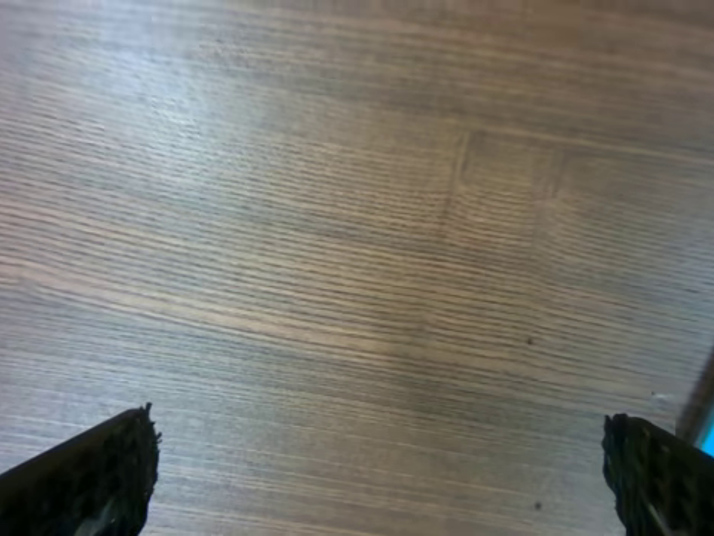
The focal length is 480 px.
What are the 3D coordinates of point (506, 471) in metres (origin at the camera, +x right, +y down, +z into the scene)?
(0.066, 0.090, 0.209)

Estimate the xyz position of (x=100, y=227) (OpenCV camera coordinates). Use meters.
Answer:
(-0.102, -0.016, 0.200)

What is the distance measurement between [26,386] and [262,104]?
16.0 centimetres

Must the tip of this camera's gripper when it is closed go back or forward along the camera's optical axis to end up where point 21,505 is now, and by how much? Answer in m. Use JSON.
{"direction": "back", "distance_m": 0.029}

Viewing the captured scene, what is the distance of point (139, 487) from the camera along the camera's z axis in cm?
9.2

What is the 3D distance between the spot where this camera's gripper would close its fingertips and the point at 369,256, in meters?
0.105

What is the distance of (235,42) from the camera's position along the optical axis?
180 millimetres

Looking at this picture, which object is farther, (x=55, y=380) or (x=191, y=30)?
(x=55, y=380)

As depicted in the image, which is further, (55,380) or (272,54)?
(55,380)

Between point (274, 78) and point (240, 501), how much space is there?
0.601ft

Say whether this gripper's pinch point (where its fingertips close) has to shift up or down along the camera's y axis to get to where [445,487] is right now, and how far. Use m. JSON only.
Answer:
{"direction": "down", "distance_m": 0.064}

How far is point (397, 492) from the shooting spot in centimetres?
21.5

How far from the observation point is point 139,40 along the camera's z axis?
7.19 inches

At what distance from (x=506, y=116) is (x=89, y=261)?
17.5cm

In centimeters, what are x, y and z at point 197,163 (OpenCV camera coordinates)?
(-6.1, -4.0, 19.1)

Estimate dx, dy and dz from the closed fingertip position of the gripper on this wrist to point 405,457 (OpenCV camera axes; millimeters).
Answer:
(16, 50, 116)

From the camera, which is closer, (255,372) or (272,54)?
(272,54)

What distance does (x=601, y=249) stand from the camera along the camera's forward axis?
0.184 metres

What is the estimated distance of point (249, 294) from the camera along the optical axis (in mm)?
201

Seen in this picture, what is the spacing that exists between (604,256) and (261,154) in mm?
141

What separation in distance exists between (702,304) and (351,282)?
0.470 feet

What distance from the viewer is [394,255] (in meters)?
0.192

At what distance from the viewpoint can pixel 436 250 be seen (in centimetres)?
19.0

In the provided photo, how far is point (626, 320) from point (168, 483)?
0.698ft

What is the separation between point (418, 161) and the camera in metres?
0.183
